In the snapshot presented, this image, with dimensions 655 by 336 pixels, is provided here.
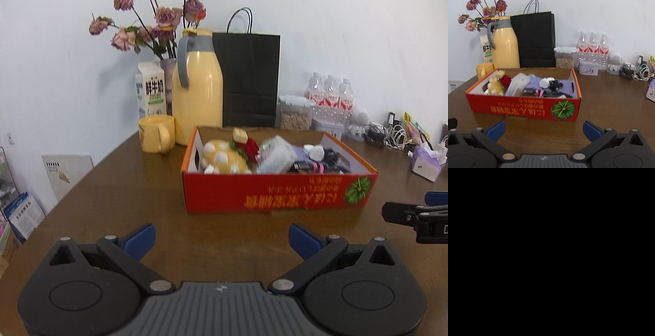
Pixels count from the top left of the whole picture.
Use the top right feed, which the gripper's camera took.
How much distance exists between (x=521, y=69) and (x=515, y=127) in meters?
0.267

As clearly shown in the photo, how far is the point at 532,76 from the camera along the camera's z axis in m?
0.412

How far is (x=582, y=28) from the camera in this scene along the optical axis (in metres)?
0.634

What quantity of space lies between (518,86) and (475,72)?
0.825m

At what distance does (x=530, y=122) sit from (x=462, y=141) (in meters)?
0.245

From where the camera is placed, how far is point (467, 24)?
479 millimetres

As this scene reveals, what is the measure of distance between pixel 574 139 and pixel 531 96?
0.549 ft

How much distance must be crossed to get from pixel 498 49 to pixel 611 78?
1.907ft

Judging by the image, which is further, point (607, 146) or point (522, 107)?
point (522, 107)

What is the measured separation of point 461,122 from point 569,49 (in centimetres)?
55.3

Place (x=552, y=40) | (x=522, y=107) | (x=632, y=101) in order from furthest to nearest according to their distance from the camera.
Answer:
(x=552, y=40), (x=632, y=101), (x=522, y=107)

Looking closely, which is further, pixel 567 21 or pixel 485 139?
pixel 567 21

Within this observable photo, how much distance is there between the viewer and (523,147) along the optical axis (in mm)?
219

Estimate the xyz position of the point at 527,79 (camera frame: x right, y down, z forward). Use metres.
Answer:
(-0.072, -0.013, 0.352)

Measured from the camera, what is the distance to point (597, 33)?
62.7 cm

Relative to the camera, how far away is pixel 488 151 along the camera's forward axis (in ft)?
0.181

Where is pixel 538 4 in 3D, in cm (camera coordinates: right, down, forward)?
(-6.8, -46.3, 57.9)

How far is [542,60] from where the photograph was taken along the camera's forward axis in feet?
2.097

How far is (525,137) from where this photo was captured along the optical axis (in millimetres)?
246

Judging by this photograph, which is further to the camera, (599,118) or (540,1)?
(540,1)

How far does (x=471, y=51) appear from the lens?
81.5 cm

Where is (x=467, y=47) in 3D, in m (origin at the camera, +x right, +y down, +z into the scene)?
(-0.709, -0.328, 0.804)

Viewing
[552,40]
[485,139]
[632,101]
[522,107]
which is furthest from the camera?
[552,40]
